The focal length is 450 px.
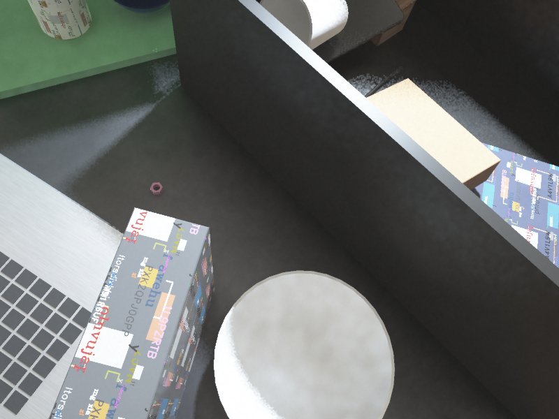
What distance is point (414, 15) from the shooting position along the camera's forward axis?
706 mm

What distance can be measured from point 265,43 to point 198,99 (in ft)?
0.73

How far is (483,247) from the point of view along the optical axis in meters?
0.35

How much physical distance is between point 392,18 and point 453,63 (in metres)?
0.13

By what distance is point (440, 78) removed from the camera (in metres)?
0.66

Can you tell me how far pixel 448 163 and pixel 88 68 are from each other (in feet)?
1.54

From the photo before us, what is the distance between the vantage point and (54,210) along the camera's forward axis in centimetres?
51.0

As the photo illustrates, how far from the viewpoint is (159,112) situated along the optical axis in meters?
0.59

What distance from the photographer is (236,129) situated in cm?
56.4

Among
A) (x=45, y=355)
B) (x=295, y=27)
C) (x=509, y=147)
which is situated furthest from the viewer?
(x=509, y=147)

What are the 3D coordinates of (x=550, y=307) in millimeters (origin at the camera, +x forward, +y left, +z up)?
(336, -203, -73)

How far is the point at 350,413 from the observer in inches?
17.95

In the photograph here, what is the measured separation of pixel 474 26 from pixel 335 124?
1.366ft

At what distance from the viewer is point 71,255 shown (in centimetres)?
49.2

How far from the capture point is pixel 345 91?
361 mm

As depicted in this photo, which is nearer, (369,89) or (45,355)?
(45,355)

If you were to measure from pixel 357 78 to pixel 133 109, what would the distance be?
31.3 centimetres

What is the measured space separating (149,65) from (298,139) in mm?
281

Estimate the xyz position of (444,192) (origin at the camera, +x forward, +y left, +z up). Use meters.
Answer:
(0.343, -0.126, 0.013)

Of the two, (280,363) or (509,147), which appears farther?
(509,147)

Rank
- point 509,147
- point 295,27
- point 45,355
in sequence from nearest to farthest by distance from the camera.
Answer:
point 45,355, point 295,27, point 509,147

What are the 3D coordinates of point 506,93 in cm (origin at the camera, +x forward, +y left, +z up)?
(66.6, -33.6, 17.2)
